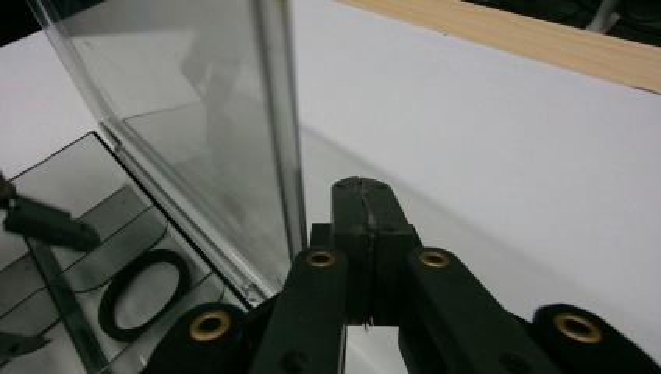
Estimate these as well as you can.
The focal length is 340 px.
The camera is separated from the surface at x=643, y=95 by 8.5 in.
The camera is separated from the surface at x=348, y=81 by 10.5 in.
The camera is separated from the surface at x=613, y=25 by 49.0 in.
The camera is separated from the surface at x=98, y=248 by 7.2 in.
The camera is separated from the surface at x=183, y=242 by 7.6 in.
The camera is separated from the surface at x=381, y=317 by 3.2 in.
The surface at x=465, y=17 appears at a camera distance of 13.2 in.
